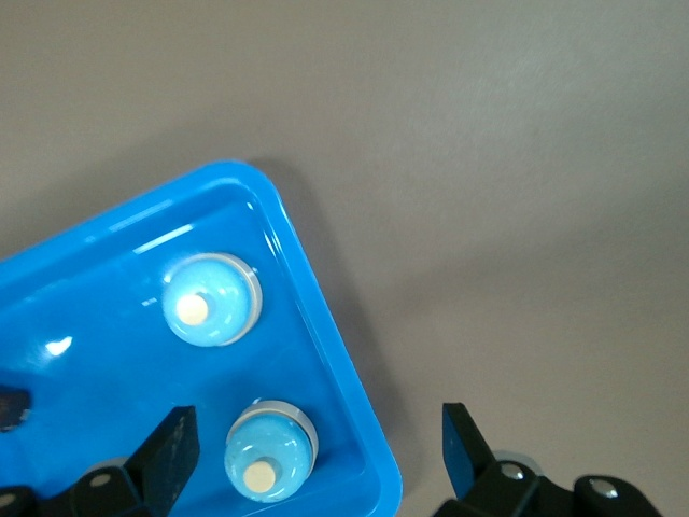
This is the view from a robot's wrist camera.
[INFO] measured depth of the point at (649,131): 26 cm
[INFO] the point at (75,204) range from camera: 30 cm
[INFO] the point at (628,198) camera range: 27 cm
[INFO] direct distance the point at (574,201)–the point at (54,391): 40 cm
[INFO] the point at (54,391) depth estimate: 31 cm
